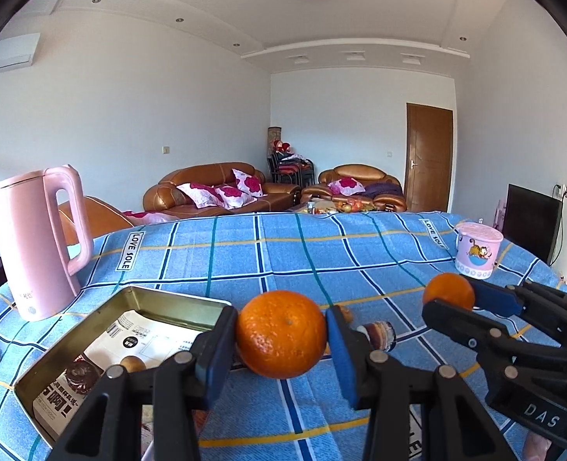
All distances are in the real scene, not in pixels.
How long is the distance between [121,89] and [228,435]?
280.5 centimetres

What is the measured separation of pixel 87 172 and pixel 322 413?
245.9cm

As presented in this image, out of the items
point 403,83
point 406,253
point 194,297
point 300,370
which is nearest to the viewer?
point 300,370

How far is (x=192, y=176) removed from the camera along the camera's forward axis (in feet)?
8.430

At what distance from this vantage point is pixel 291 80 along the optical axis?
404.0cm

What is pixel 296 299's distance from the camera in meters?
0.113

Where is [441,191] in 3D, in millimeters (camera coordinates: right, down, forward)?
(2821, -762, 3556)

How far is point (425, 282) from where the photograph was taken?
1.031ft

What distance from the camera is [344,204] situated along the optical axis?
2117 mm

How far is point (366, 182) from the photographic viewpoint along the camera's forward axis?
3570 mm

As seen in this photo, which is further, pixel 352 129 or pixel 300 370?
pixel 352 129

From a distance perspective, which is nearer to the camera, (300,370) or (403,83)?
(300,370)

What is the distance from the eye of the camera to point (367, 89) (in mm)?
3575

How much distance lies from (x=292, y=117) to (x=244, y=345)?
4721mm

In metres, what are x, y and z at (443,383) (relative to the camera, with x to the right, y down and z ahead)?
(0.054, 0.049, 0.053)

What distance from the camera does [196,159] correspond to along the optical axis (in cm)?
290.6

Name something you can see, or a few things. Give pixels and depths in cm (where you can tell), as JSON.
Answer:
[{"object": "open metal tin", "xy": [160, 300], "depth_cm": 23.2}, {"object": "pink cartoon cup", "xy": [477, 250], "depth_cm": 31.7}, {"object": "tabletop", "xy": [288, 254], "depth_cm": 38.2}, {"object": "dark round fruit", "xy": [81, 375]}, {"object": "pink kettle", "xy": [39, 242]}, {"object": "dimpled mandarin", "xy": [281, 332], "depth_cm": 9.7}]

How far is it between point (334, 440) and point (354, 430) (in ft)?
0.059
